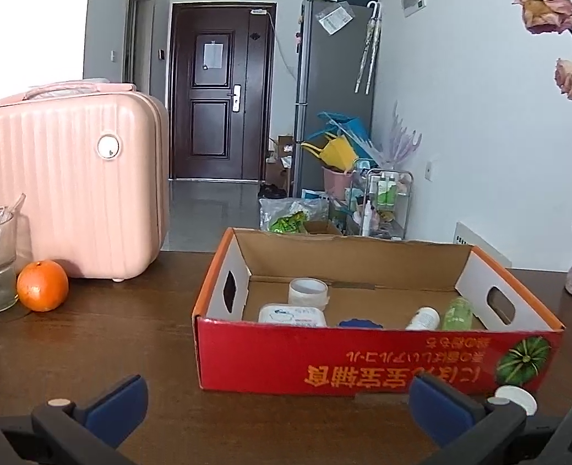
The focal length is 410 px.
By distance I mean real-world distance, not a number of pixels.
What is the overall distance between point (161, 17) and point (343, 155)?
2.77 metres

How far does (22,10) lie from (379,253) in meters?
2.92

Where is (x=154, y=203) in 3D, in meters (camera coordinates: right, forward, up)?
(-0.159, 0.485, 0.038)

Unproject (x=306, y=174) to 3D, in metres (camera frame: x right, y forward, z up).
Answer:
(0.150, 3.038, 0.428)

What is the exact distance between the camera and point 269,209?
2823 mm

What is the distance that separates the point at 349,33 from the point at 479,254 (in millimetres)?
2690

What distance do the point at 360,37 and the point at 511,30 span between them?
71.08 inches

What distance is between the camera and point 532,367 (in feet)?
1.03

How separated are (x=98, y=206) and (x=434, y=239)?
1.55 metres

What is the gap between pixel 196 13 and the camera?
13.521 feet

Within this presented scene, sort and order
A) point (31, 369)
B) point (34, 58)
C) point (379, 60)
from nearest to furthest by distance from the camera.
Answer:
point (31, 369) < point (34, 58) < point (379, 60)

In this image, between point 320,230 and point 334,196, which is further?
point 334,196

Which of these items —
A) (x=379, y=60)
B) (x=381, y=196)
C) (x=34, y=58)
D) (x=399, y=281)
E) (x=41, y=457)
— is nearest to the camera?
(x=41, y=457)

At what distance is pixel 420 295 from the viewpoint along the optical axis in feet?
1.69

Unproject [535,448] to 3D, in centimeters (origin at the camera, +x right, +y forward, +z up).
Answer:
(6.0, 7.4, -4.9)

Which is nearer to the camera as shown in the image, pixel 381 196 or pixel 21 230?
pixel 21 230

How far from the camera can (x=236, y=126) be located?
14.985 feet

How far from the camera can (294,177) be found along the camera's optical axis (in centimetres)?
311.9

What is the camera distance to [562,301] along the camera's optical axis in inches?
20.74

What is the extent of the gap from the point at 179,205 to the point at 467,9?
9.705ft

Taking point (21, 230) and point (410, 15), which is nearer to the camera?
point (21, 230)

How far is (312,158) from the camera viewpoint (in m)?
2.97

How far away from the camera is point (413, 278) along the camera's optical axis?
0.53m
